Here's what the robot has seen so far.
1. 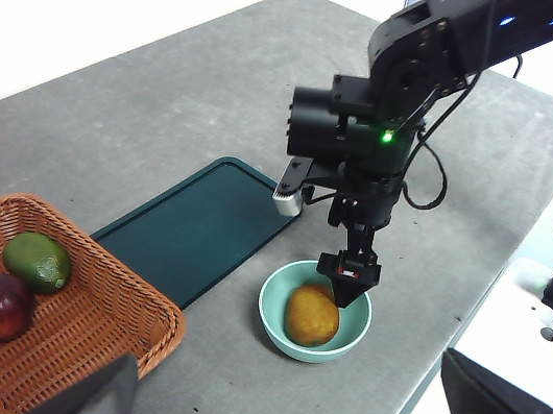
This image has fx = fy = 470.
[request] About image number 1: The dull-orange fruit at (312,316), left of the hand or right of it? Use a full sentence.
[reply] Compared with the jaws, the dull-orange fruit at (312,316) is off to the right.
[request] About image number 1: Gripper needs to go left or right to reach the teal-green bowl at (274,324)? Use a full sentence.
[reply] For alignment with the teal-green bowl at (274,324), the direction of travel is left.
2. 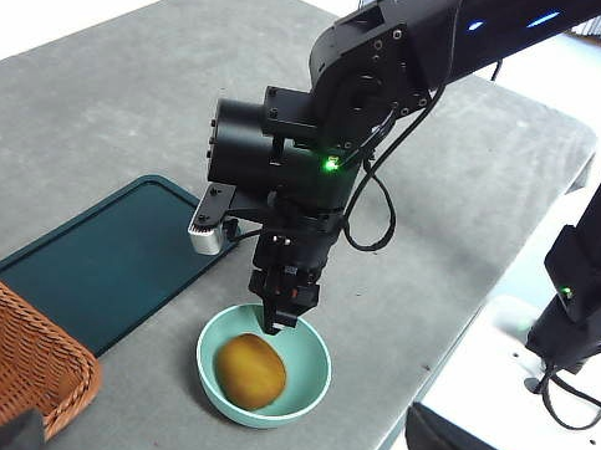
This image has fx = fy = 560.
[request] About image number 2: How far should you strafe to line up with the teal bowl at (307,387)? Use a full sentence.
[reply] In the left-right direction, the teal bowl at (307,387) is displaced from the claw by 7.2 centimeters to the right.
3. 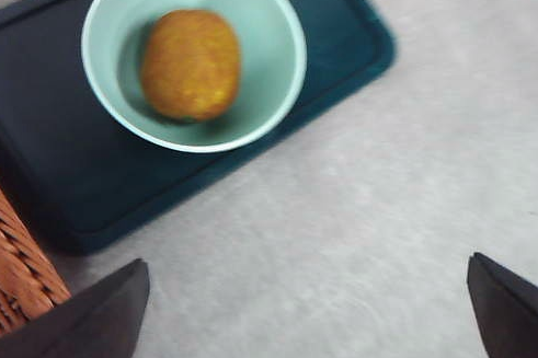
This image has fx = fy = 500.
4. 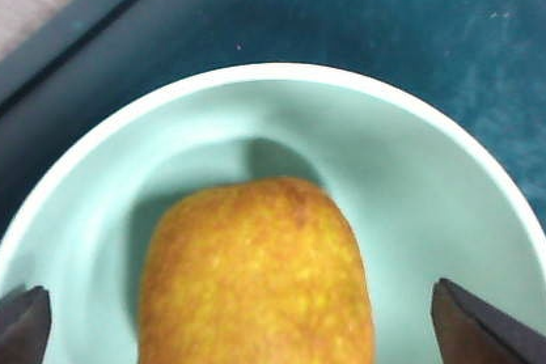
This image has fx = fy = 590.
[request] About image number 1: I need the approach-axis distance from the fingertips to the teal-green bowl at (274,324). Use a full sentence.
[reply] Projected onto the approach axis, the distance from the fingertips to the teal-green bowl at (274,324) comes to 36.0 centimeters.
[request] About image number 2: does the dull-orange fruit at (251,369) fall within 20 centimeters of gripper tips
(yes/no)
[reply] No.
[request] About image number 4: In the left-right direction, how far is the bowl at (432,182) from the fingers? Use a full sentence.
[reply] Relative to the jaws, the side-to-side position of the bowl at (432,182) is 4.6 centimeters to the right.
